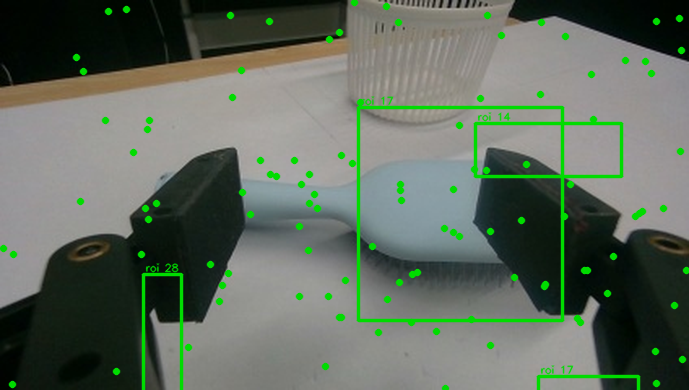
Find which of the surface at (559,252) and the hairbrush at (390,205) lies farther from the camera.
hairbrush at (390,205)
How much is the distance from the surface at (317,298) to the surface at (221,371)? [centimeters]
5.3
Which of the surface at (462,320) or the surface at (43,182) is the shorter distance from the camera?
surface at (462,320)
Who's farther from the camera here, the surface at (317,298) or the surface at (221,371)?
surface at (317,298)
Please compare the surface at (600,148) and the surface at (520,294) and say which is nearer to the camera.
surface at (520,294)
